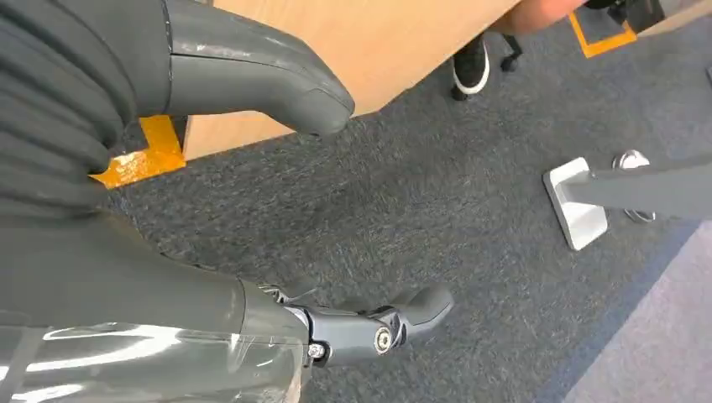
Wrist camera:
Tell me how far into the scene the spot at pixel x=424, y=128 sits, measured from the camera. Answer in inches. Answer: ~45.7 inches
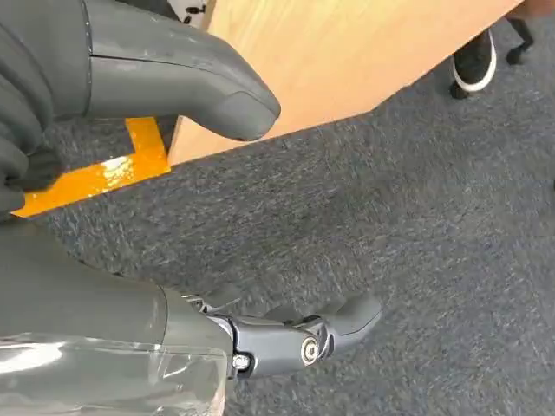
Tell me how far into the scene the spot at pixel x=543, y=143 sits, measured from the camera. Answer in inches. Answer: ~49.6 inches
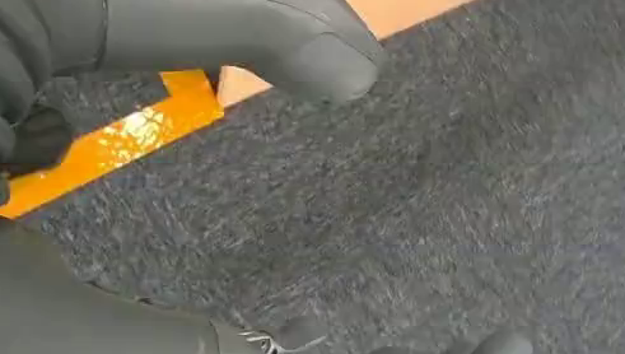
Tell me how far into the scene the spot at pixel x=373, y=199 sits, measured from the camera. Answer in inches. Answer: ~35.9 inches
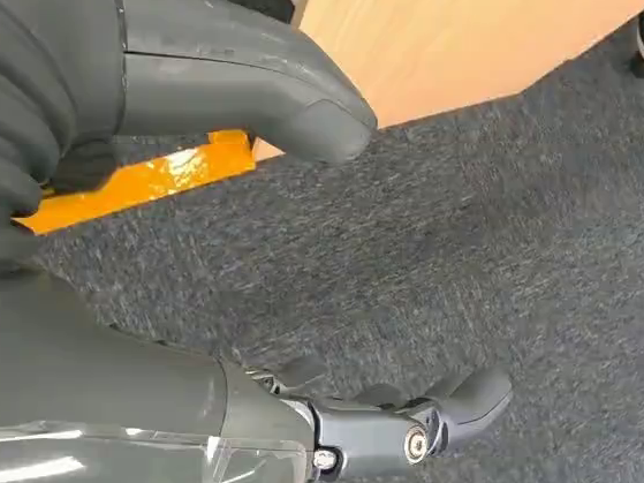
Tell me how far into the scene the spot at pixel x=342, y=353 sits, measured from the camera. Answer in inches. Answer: ~33.7 inches
